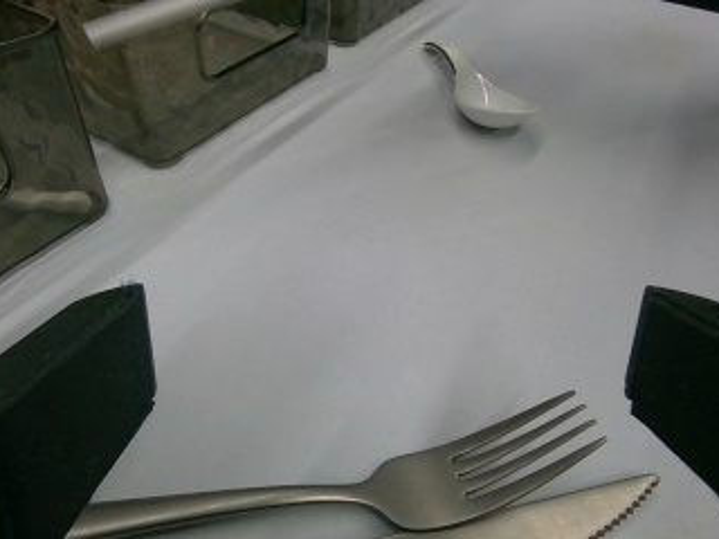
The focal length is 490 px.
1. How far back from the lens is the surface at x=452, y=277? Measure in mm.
203mm
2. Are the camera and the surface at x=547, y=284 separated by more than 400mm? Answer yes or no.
No
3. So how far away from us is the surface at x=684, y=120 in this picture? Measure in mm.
317mm
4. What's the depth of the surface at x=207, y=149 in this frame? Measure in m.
0.247m
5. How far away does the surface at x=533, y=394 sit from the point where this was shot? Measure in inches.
6.7in
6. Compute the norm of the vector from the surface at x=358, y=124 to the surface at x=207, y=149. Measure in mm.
85mm
